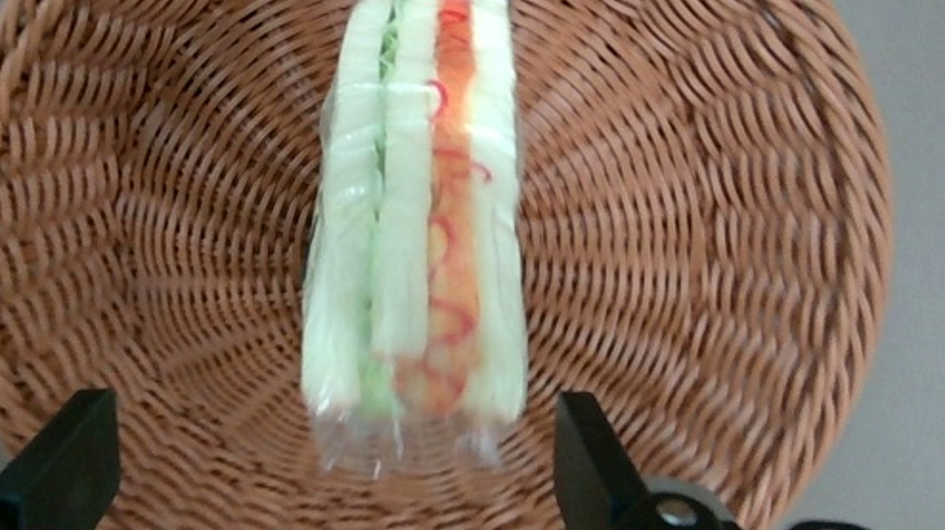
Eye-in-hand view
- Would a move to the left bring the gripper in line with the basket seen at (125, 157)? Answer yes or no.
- yes
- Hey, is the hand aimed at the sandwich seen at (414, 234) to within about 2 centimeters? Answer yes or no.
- no
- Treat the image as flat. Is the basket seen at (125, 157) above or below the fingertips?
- above
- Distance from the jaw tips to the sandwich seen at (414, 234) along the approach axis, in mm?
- ~16 millimeters
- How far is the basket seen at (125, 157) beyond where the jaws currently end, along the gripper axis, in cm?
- ~11.3 centimeters
